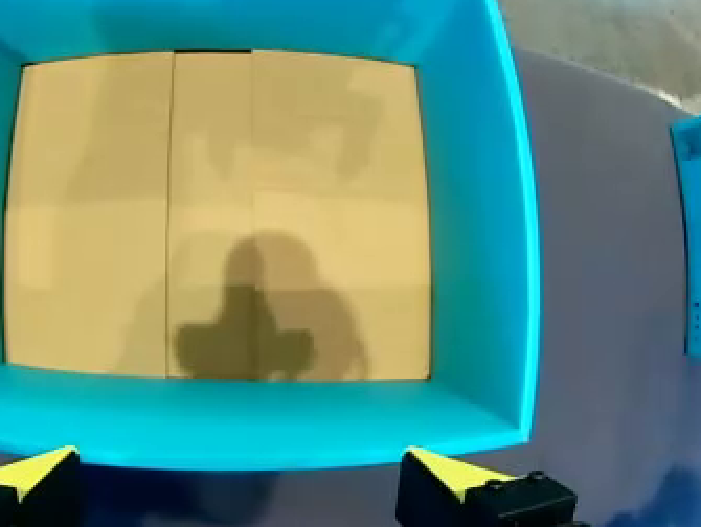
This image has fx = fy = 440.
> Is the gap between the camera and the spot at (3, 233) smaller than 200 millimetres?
no
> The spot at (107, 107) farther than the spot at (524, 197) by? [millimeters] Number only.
70
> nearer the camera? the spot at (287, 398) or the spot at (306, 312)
spot at (287, 398)
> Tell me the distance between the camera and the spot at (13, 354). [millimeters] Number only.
277
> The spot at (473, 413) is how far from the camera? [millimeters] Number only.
266
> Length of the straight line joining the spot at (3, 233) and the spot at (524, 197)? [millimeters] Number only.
382
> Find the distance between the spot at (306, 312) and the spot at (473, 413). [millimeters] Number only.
148
